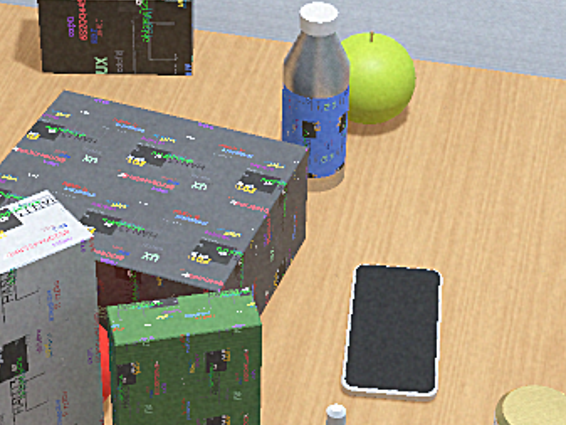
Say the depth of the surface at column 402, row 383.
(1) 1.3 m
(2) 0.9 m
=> (1)
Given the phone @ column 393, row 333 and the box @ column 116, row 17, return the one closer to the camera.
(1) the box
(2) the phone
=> (2)
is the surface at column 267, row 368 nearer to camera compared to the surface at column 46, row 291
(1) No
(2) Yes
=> (1)
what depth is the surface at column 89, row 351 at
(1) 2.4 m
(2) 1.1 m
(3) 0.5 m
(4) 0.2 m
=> (2)
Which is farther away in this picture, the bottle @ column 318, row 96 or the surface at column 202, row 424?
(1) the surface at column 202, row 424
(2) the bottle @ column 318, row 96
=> (2)
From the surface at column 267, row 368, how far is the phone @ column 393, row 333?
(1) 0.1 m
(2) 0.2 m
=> (1)
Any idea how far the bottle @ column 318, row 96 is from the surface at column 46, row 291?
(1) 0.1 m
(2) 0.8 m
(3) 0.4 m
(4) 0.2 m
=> (3)
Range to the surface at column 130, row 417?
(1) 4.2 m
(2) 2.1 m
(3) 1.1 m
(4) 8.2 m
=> (3)
